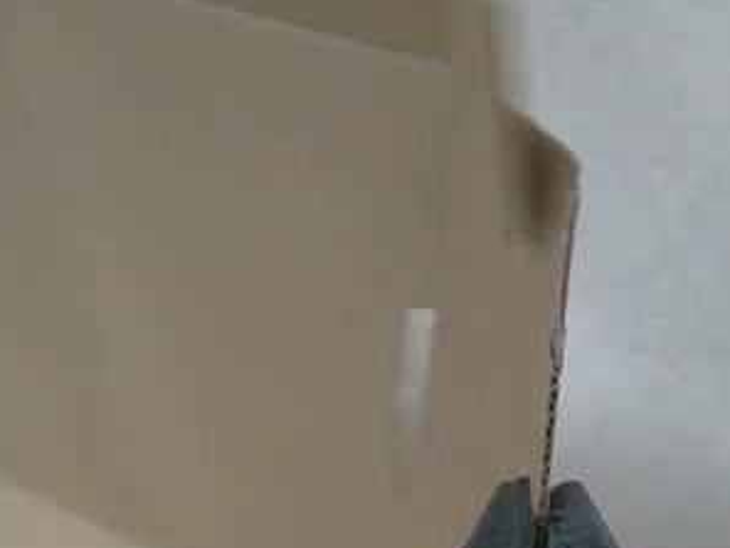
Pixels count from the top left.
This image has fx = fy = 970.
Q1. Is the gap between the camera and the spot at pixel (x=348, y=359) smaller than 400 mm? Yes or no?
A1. yes

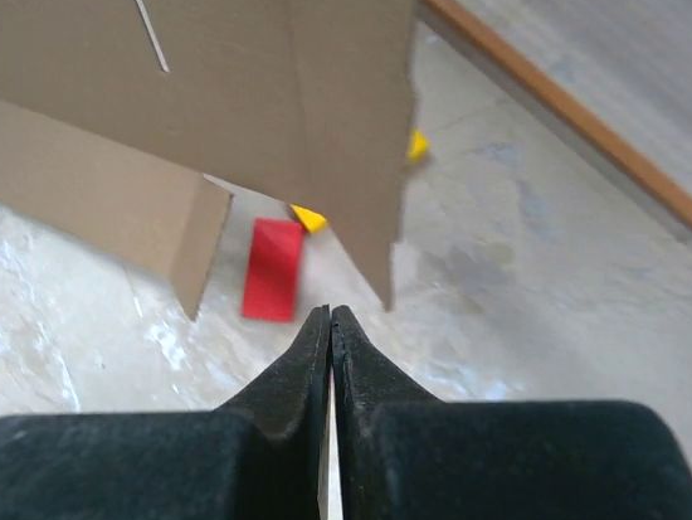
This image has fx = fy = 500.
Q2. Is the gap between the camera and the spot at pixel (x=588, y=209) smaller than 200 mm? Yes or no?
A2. no

